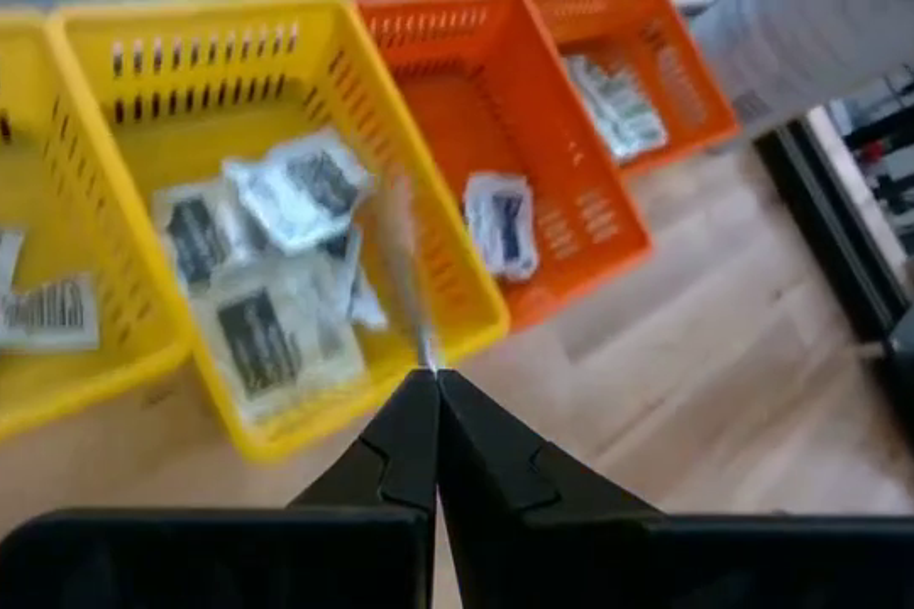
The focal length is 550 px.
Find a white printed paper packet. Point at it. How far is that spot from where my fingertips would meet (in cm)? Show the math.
Where the fingertips would meet: pixel (432, 405), depth ≈ 11.0 cm
White printed paper packet: pixel (496, 193), depth ≈ 28.0 cm
Forward = object depth - fingertip depth = 28.0 - 11.0 = 17.0 cm
Right of the fingertips ≈ 4.9 cm
Down from the fingertips ≈ -7.8 cm
Total distance = √(forward² + right² + down²) = √(17.0² + 4.9² + (-7.8)²) = 19.3 cm
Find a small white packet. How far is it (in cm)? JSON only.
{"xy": [303, 186], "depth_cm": 22.2}
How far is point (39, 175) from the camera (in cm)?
19.7
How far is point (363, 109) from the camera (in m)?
0.229
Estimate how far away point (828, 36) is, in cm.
34.4
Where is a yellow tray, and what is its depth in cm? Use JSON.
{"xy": [217, 78], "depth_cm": 22.3}
